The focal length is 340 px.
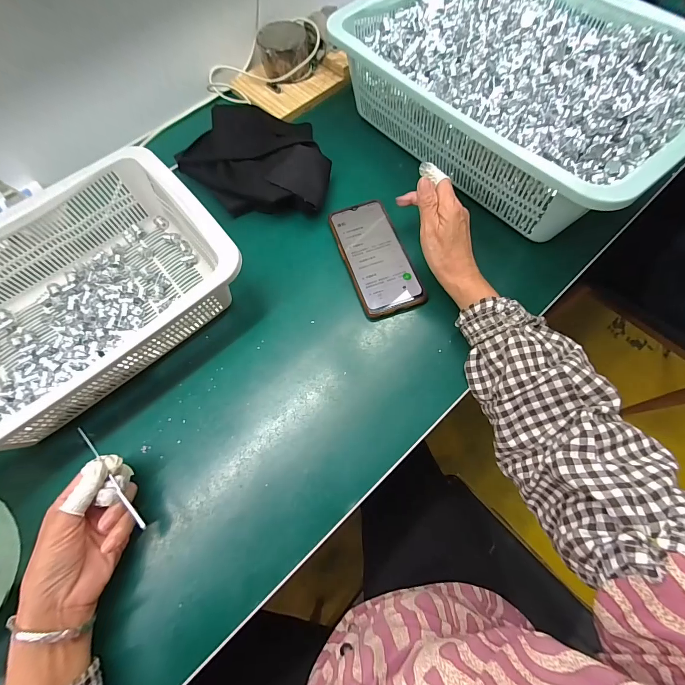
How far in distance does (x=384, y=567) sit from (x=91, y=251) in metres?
0.62

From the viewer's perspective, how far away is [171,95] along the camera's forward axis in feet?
2.05

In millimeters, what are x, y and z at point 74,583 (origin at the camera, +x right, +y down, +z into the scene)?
(-217, 195, 271)

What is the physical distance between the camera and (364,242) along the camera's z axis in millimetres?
432

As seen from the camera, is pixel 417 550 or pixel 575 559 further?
pixel 417 550

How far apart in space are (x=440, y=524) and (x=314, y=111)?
2.259ft

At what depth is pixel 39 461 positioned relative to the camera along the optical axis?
364 millimetres

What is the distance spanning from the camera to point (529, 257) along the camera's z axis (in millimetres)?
446

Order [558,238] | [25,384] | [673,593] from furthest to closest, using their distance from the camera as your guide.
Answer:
[558,238]
[25,384]
[673,593]

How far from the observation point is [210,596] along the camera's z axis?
0.31 meters

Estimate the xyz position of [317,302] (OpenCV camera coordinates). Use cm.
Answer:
(-3.0, -4.9, 41.1)

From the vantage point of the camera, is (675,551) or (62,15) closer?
(675,551)

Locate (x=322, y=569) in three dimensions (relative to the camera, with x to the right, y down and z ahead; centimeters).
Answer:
(-5.9, 68.8, 101.9)

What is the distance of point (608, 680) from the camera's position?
0.20m

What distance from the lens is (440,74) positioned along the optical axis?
0.42 meters

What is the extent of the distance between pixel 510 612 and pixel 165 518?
447 mm

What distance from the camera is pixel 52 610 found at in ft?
0.85

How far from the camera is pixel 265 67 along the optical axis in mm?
552

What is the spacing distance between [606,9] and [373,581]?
881mm

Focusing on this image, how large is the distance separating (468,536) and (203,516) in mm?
401

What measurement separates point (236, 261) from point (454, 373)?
0.26m

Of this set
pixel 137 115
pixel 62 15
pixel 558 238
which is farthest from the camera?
pixel 137 115

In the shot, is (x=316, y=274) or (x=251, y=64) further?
(x=251, y=64)
